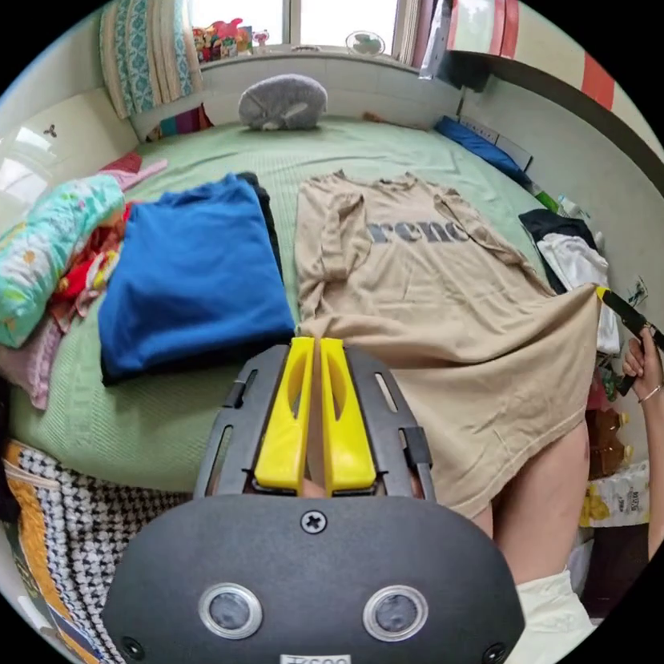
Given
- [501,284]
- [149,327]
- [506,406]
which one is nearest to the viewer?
[149,327]

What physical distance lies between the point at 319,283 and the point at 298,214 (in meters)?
0.202

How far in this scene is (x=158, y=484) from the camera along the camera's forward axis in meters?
0.233

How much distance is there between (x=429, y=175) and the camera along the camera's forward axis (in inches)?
24.97

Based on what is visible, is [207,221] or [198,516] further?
[207,221]

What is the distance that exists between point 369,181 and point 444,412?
23.04 inches

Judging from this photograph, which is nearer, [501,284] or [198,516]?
[198,516]

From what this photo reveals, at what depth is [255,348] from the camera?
10.89 inches

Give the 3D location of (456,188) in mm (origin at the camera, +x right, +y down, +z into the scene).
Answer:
(419, -486, 611)

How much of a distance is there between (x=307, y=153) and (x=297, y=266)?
0.608m

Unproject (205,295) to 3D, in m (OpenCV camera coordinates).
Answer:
(-0.160, -0.050, 0.258)

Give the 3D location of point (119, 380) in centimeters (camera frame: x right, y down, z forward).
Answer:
(-33.2, 6.8, 24.8)

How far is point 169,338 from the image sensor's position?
0.754ft

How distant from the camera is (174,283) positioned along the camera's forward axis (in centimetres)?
24.2

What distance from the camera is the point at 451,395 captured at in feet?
0.973

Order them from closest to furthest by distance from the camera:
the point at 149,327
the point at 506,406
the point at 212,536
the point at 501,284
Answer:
the point at 212,536
the point at 149,327
the point at 506,406
the point at 501,284

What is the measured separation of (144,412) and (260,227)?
33.7 centimetres

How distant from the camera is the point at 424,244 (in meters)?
0.438

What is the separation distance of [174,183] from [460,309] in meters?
0.930

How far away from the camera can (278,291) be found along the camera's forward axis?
29.5cm

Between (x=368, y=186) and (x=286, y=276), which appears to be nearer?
(x=286, y=276)

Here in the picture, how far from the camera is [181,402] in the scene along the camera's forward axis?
25.9cm

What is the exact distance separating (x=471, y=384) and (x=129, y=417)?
1.735 feet
